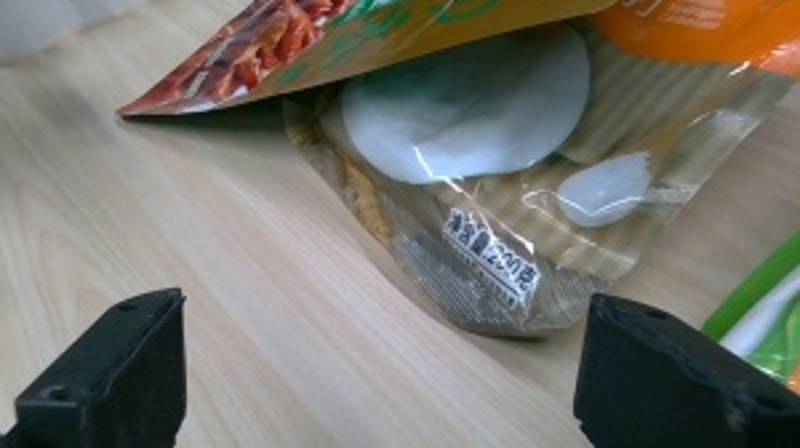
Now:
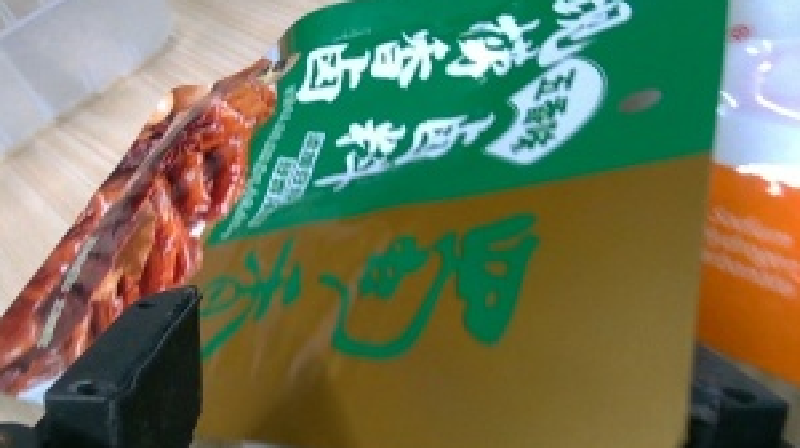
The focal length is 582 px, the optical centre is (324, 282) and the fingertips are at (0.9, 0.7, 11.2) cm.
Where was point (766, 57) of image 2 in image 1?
out of view
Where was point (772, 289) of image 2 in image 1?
[706, 28]
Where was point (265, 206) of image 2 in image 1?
[374, 6]
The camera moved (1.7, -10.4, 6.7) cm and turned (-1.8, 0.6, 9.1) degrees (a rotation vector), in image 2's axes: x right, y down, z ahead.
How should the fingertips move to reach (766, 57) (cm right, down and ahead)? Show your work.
Match in image 1: out of view, so can't triangulate
Depth ≈ 13.2 cm
Right of the camera = (x − centre x) × depth / focal length = (766 − 324) × 13.2 / 582 = 10.0 cm
Down from the camera = (y − centre y) × depth / focal length = (57 − 282) × 13.2 / 582 = -5.1 cm
From the fingertips = (right, down, depth) − fingertips = (10.0, -5.1, 13.2) − (0.9, 0.7, 11.2) = (9.1, -5.8, 2.0) cm
Would the fingertips close on that exact spot? no
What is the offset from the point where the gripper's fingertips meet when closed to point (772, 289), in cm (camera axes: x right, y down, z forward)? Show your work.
Match in image 1: (706, 28)
Lens distortion: small
Without the rotation = (706, 28) rotated by (1.8, -0.6, -9.1) degrees = (657, -50)
Shift in y = -50 − 289 = -339 px
Pixels from centre = -50 − 282 = -332 px
Depth = (focal length × move down − pixels from centre × move ahead) / shift = (582 × (-10.4) − (-332) × 6.7) / (-339) = (-6052.8 − (-2224.4)) / (-339) = -3828.4 / (-339) = 11.3 cm
Right of the camera = (x − centre x) × depth / focal length = (772 − 324) × 11.3 / 582 = 8.7 cm
Down from the camera = (y − centre y) × depth / focal length = (289 − 282) × 11.3 / 582 = 0.1 cm
From the fingertips = (right, down, depth) − fingertips = (8.7, 0.1, 11.3) − (0.9, 0.7, 11.2) = (7.8, -0.6, 0.1) cm
Would the fingertips close on that exact spot? no
